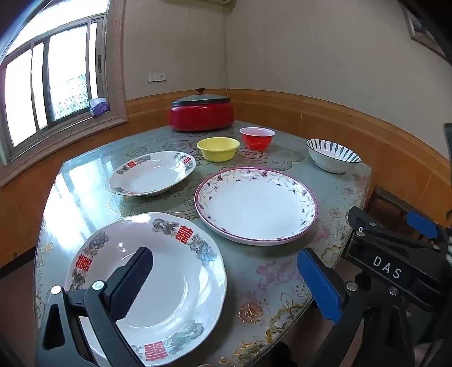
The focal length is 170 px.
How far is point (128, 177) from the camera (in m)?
0.361
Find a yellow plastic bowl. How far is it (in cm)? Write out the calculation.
Position in the image: (220, 152)
Edges: (199, 149), (236, 149)
Size in the image = 236 - 199 = 37 px
Real size ≈ 9.4 cm
Depth = focal length · real size / size in the image = 170 · 9.4 / 37 = 43.2 cm
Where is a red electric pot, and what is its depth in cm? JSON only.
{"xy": [197, 112], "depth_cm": 66.7}
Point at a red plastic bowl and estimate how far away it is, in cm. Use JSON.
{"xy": [256, 138], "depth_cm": 49.8}
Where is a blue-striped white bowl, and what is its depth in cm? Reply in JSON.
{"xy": [341, 155], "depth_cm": 46.7}
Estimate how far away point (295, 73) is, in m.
1.064
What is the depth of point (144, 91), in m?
1.157
